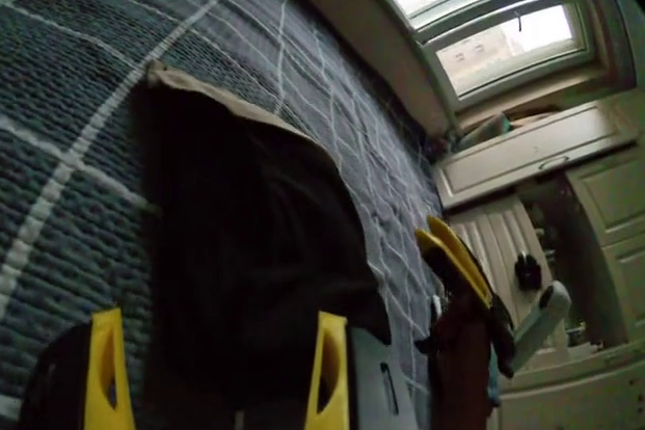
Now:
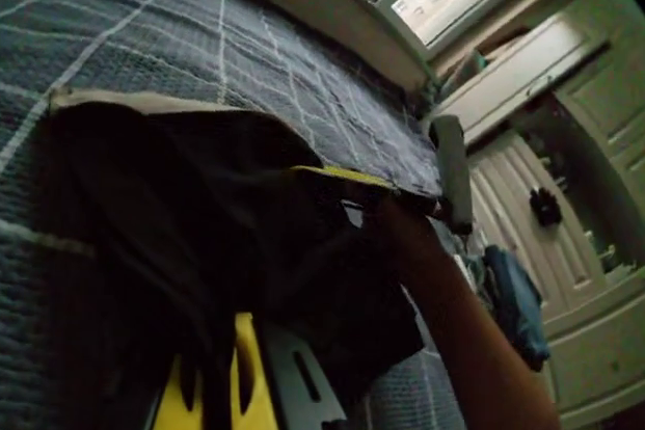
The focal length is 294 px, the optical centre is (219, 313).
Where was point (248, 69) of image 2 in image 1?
[299, 85]
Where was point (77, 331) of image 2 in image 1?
[157, 285]
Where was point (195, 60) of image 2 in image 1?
[261, 68]
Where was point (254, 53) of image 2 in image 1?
[305, 69]
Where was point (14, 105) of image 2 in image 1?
[111, 65]
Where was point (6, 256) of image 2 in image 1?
[106, 205]
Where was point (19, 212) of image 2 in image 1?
[116, 169]
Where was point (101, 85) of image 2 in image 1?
[186, 70]
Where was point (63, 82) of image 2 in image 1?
[156, 57]
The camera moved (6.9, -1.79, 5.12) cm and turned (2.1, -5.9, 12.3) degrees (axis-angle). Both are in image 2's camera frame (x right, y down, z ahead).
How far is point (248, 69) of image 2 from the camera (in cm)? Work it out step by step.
In image 1: (299, 85)
Lens distortion: too large to triangulate
Depth ≈ 53.3 cm
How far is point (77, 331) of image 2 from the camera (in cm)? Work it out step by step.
In image 1: (157, 285)
Lens distortion: too large to triangulate
Depth ≈ 18.8 cm
